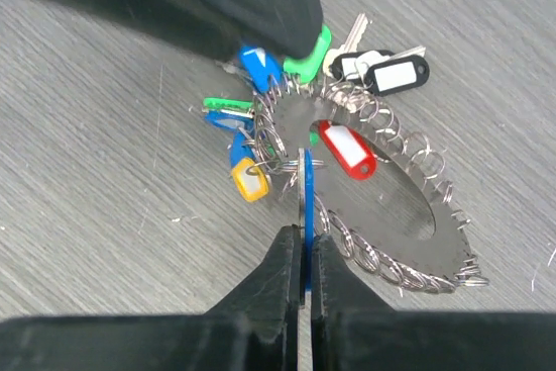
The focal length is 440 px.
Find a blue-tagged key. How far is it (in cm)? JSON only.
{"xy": [269, 68], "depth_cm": 26.6}
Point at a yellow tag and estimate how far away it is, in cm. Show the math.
Location: (251, 183)
Edges: (239, 161), (259, 197)
Size in the image = √((259 - 239)² + (197 - 161)²) = 41 px
Actual size ≈ 2.5 cm
Depth = focal length × actual size / size in the image = 440 × 2.5 / 41 = 26.8 cm
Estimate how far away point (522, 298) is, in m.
0.296
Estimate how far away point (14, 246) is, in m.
0.254
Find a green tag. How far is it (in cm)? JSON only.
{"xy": [216, 103], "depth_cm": 27.0}
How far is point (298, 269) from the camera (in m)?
0.108
